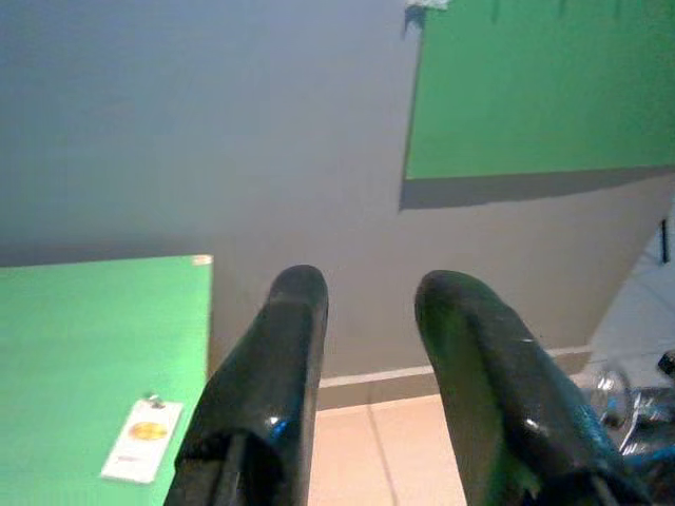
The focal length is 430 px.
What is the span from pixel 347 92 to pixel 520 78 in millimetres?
262

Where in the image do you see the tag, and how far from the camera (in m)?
(142,439), 0.446 m

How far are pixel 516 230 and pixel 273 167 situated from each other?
0.485 m

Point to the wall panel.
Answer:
(538, 83)

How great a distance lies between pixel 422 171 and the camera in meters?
0.699

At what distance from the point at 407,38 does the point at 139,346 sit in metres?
0.540

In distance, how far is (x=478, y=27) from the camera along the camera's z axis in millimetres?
581

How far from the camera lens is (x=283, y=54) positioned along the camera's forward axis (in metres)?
0.561

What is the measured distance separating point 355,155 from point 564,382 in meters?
0.629

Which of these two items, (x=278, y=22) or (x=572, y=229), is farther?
(x=572, y=229)

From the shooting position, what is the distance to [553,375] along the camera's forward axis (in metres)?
0.062

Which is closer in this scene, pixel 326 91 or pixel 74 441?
pixel 74 441

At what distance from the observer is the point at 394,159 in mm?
684

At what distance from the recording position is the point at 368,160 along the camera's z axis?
67.6cm

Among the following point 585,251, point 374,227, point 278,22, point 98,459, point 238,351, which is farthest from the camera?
point 585,251

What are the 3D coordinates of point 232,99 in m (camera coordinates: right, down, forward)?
(-0.147, -0.210, 0.583)

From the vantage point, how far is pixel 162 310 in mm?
602

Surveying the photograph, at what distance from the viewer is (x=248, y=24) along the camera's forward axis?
1.750ft

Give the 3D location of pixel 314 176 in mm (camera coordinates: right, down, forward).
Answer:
(-40, -121, 674)
